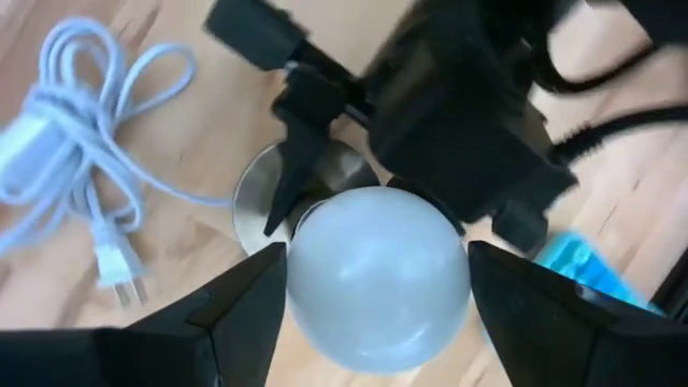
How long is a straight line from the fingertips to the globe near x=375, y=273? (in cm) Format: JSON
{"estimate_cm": 1.7}

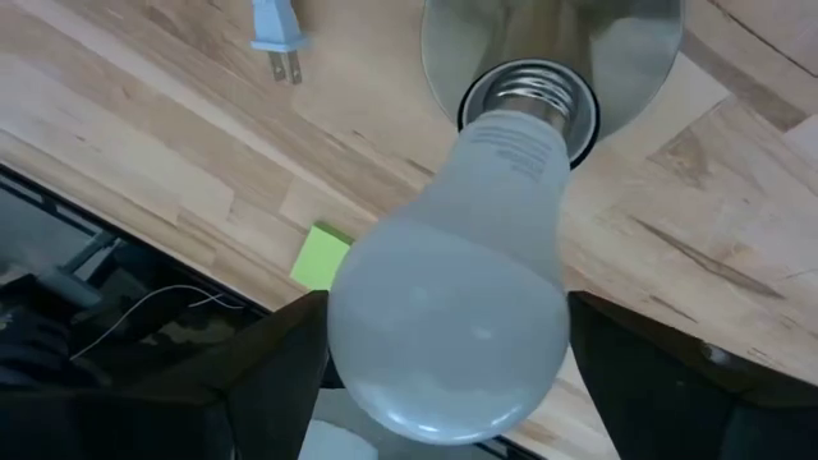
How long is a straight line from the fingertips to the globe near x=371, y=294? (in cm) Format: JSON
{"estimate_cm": 3.2}

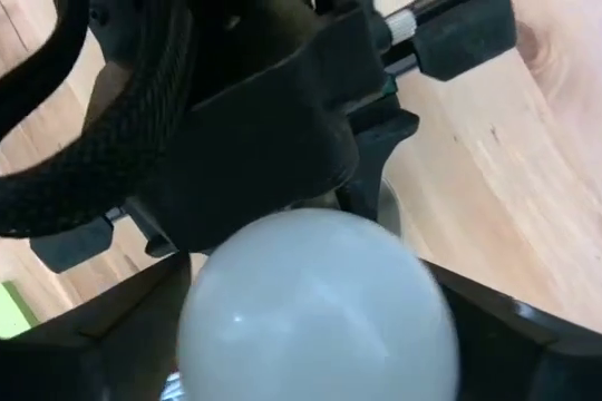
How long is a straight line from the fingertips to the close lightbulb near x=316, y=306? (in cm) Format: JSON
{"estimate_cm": 3.8}

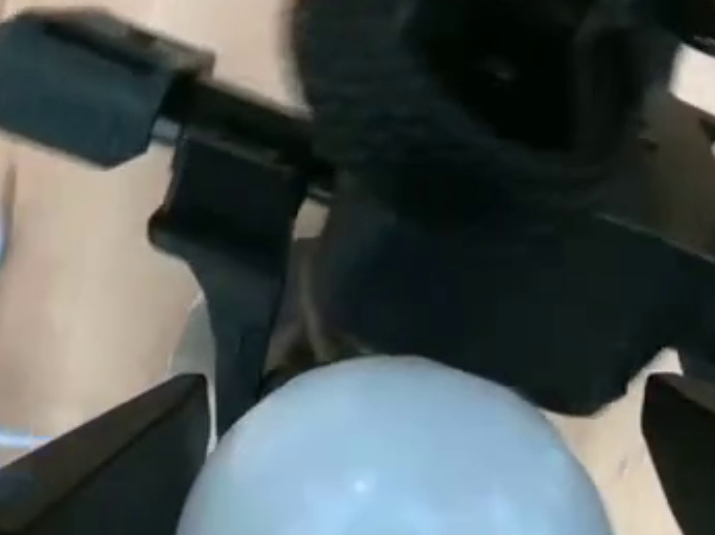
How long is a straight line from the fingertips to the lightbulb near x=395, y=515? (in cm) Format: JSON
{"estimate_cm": 3.8}

